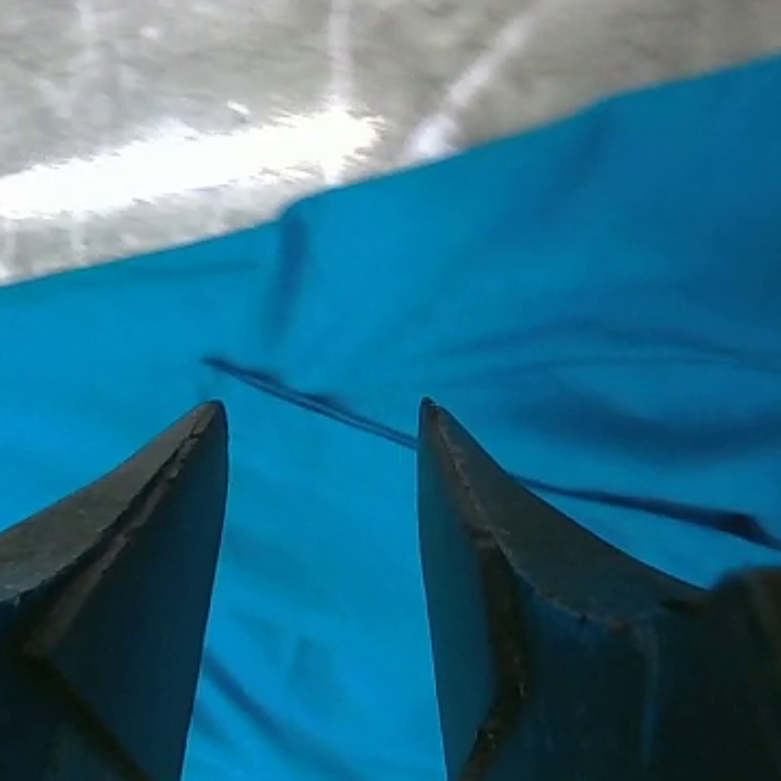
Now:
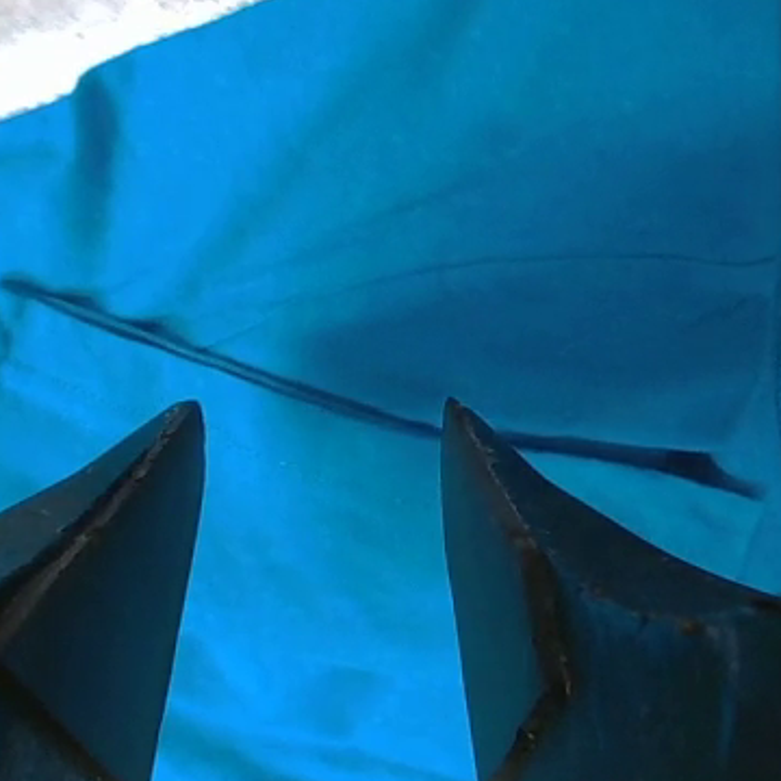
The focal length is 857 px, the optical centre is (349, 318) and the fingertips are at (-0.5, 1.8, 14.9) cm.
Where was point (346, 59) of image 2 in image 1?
[487, 210]
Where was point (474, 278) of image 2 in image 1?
[581, 372]
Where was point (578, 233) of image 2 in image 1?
[656, 345]
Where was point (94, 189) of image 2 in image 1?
[286, 293]
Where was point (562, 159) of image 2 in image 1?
[646, 290]
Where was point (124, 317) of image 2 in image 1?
[302, 392]
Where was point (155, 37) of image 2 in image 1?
[344, 185]
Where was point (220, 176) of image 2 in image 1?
[385, 289]
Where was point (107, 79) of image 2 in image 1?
[304, 213]
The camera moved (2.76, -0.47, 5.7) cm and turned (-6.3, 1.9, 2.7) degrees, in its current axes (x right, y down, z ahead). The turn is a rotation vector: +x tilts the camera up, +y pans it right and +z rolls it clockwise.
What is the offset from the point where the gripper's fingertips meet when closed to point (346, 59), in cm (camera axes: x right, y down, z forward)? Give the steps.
Match in image 1: (487, 210)
Lens distortion: small
Corrected for the turn = (487, 210) rotated by (6.3, -1.9, -2.7) degrees = (453, 107)
Parallax in x = 453 − 346 = 107 px
Pixels from centre = 453 − 349 = 104 px
Depth = (focal length × move right − pixels from centre × move ahead) ÷ parallax = (857 × 2.76 − 104 × 5.7) ÷ 107 = (2365.32 − 592.8) ÷ 107 = 1772.52 ÷ 107 = 16.6 cm
Right of the camera = (x − centre x) × depth ÷ focal length = (346 − 349) × 16.6 ÷ 857 = -0.1 cm
Down from the camera = (y − centre y) × depth ÷ focal length = (59 − 318) × 16.6 ÷ 857 = -5.0 cm
From the fingertips = (right, down, depth) − fingertips = (-0.1, -5.0, 16.6) − (-0.5, 1.8, 14.9) = (0.4, -6.8, 1.7) cm
Between the fingers? no
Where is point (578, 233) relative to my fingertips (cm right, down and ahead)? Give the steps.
Match in image 1: (656, 345)
Lens distortion: small
Corrected for the turn = (656, 345) rotated by (6.3, -1.9, -2.7) degrees = (624, 237)
Parallax in x = 624 − 578 = 46 px
Pixels from centre = 624 − 349 = 275 px
Depth = (focal length × move right − pixels from centre × move ahead) ÷ parallax = (857 × 2.76 − 275 × 5.7) ÷ 46 = (2365.32 − 1567.5) ÷ 46 = 797.82 ÷ 46 = 17.3 cm
Right of the camera = (x − centre x) × depth ÷ focal length = (578 − 349) × 17.3 ÷ 857 = 4.6 cm
Down from the camera = (y − centre y) × depth ÷ focal length = (233 − 318) × 17.3 ÷ 857 = -1.7 cm
From the fingertips = (right, down, depth) − fingertips = (4.6, -1.7, 17.3) − (-0.5, 1.8, 14.9) = (5.1, -3.5, 2.4) cm
Between the fingers? no
